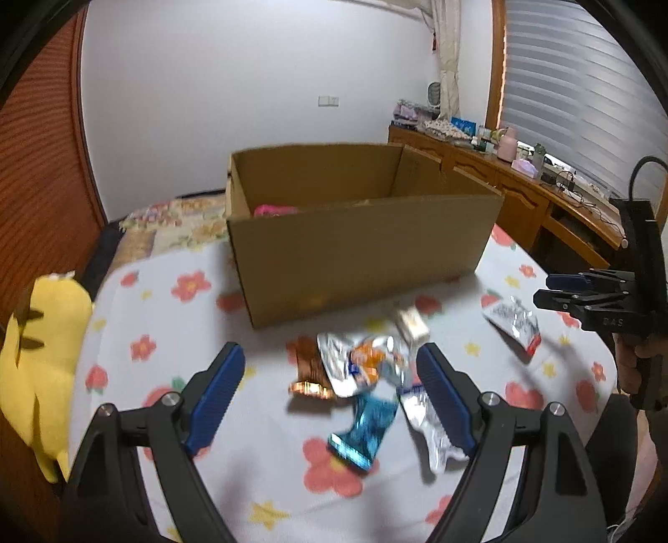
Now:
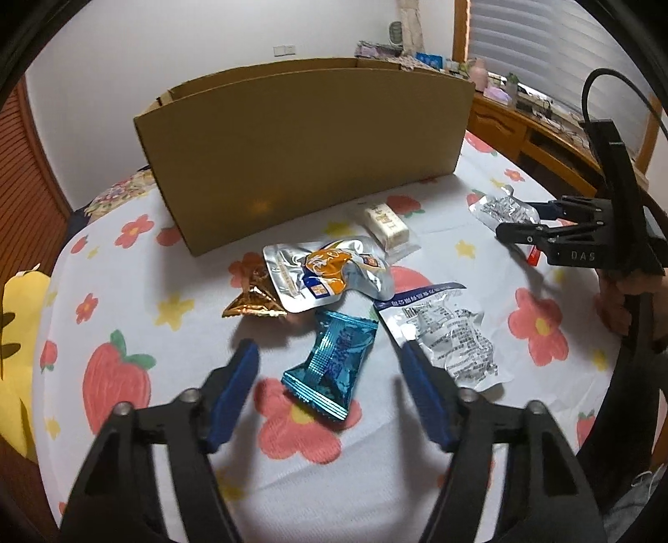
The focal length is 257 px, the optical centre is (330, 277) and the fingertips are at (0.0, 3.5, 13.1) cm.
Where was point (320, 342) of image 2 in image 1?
[359, 419]
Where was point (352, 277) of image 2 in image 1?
[384, 370]
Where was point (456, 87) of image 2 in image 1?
[488, 206]
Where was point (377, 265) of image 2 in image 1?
[403, 361]
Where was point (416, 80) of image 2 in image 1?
[456, 205]
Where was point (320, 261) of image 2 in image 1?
[362, 357]
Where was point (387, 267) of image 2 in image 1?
[410, 363]
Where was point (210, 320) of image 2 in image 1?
[269, 387]
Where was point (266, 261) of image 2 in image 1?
[320, 348]
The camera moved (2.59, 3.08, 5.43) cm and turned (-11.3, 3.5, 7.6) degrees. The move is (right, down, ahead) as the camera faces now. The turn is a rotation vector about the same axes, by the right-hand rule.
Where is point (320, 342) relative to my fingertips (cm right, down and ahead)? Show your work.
Match in image 1: (359, 419)
Lens distortion: too large to triangulate
Depth by eye ~ 12.2 cm
Right of the camera = (x - centre x) * depth / focal length = (320 - 330) * 12.2 / 257 = -0.5 cm
Down from the camera = (y - centre y) * depth / focal length = (342 - 277) * 12.2 / 257 = 3.1 cm
From the fingertips = (right, down, depth) - fingertips = (-0.5, 3.1, 12.2) - (0.0, 3.5, 13.1) = (-0.5, -0.4, -0.9) cm
Is that point where the fingertips would close? yes
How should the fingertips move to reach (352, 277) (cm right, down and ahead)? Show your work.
Match in image 1: (384, 370)
Lens distortion: too large to triangulate
Depth by eye ~ 16.2 cm
Right of the camera = (x - centre x) * depth / focal length = (352 - 330) * 16.2 / 257 = 1.4 cm
Down from the camera = (y - centre y) * depth / focal length = (277 - 277) * 16.2 / 257 = 0.0 cm
From the fingertips = (right, down, depth) - fingertips = (1.4, 0.0, 16.2) - (0.0, 3.5, 13.1) = (1.4, -3.5, 3.1) cm
Is that point where the fingertips would close? no
